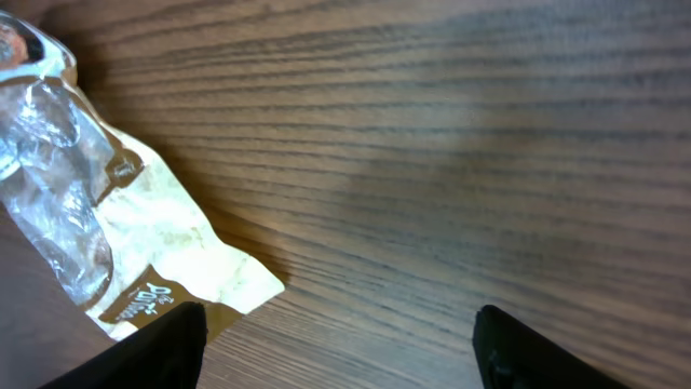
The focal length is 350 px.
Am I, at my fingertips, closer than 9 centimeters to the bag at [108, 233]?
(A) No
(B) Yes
(A) No
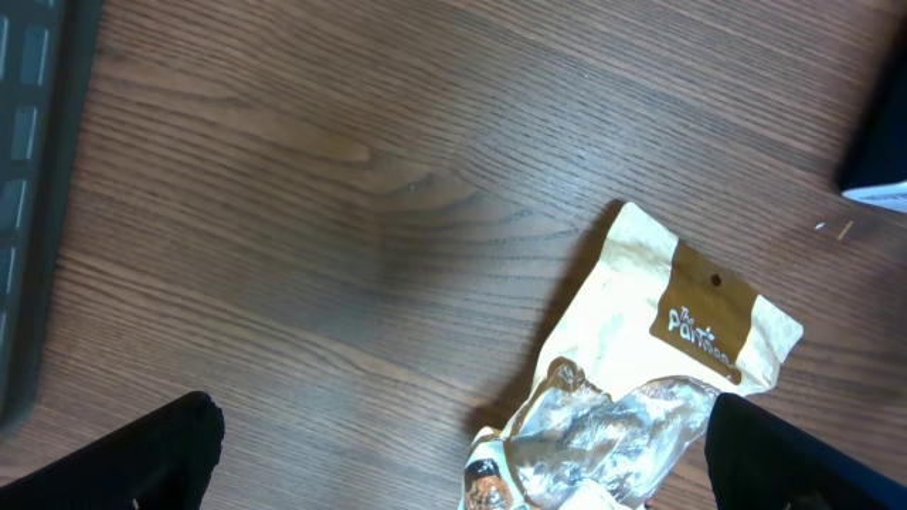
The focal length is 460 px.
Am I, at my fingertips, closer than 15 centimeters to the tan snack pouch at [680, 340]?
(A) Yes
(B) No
(B) No
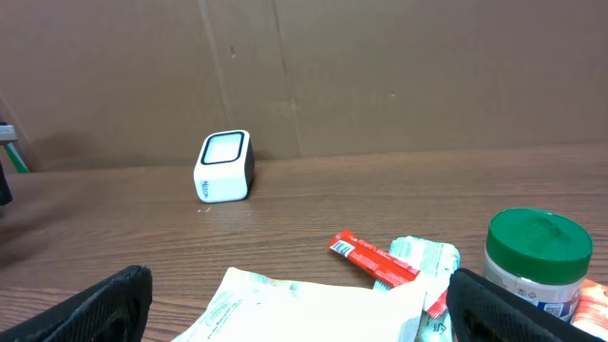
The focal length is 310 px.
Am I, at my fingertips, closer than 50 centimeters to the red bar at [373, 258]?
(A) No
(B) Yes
(B) Yes
